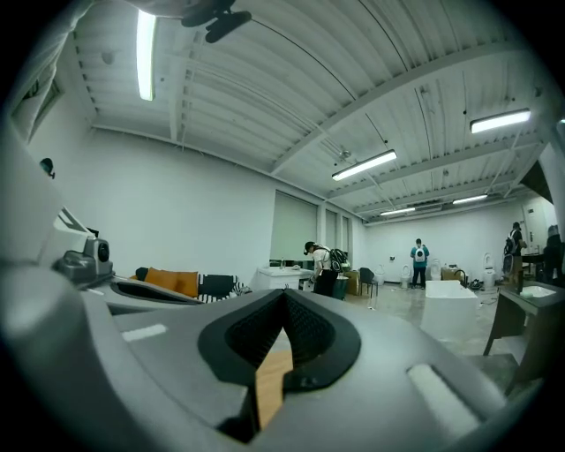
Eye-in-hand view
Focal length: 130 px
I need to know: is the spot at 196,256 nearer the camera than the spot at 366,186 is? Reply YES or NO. YES.
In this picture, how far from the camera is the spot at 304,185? About 305 centimeters.
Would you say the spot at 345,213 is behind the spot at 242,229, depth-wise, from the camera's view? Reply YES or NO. YES.
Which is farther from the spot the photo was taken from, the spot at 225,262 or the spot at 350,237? The spot at 350,237.
